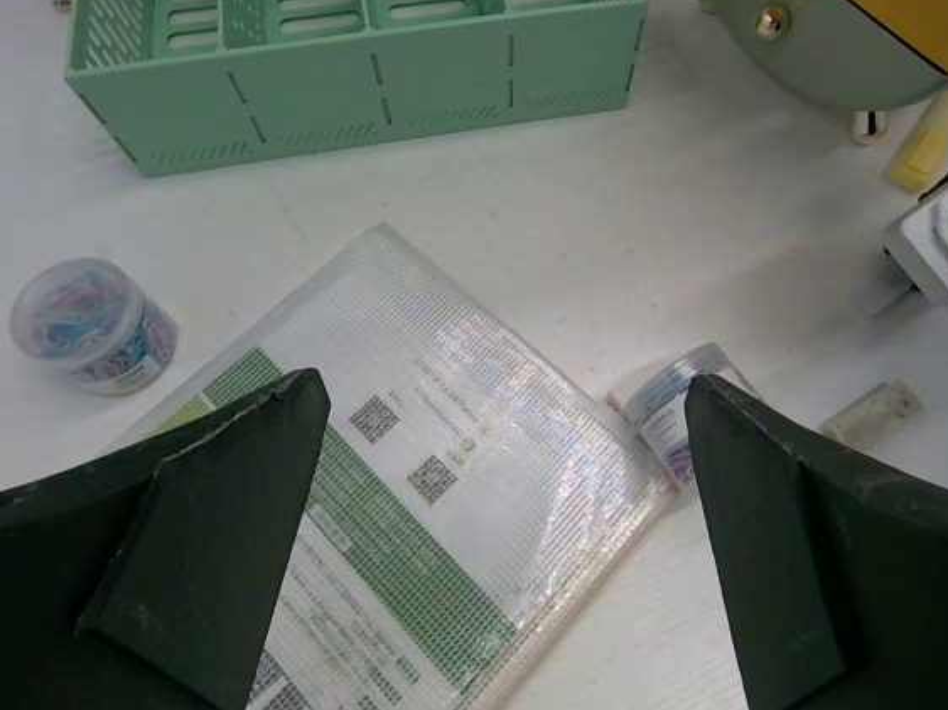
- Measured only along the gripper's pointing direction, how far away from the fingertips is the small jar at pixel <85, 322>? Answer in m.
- 0.122 m more.
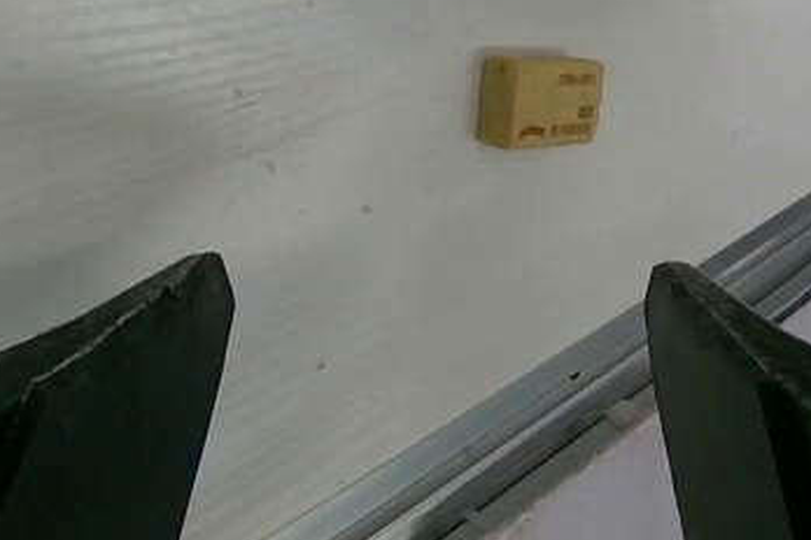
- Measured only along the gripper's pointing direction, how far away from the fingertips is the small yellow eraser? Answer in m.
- 0.077 m more.
